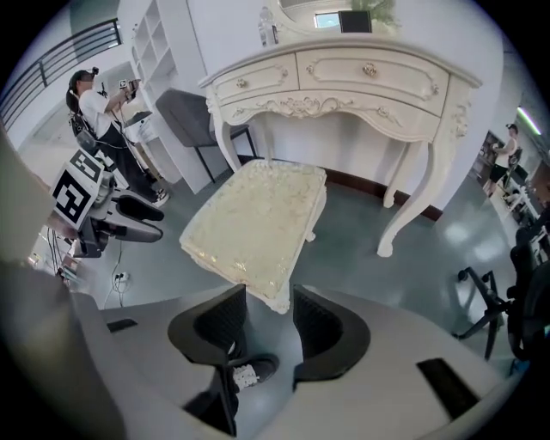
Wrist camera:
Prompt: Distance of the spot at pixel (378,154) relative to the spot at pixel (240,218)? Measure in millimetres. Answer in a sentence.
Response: The real-world distance between the spot at pixel (240,218) and the spot at pixel (378,154) is approximately 857mm.

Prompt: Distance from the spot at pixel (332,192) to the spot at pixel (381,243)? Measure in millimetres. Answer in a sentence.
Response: As the crow flies, the spot at pixel (381,243) to the spot at pixel (332,192) is 462mm.

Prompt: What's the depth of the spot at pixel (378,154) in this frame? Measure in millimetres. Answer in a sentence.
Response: As far as I can tell, the spot at pixel (378,154) is 591mm from the camera.

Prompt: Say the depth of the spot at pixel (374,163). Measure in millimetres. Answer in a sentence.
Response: From the viewpoint of this photo, the spot at pixel (374,163) is 643mm away.

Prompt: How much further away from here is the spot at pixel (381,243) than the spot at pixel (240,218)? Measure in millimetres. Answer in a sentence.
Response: The extra depth of the spot at pixel (381,243) over the spot at pixel (240,218) is 236mm.

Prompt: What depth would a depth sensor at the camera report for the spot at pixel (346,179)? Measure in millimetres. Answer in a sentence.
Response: The distance from the camera to the spot at pixel (346,179) is 821mm.

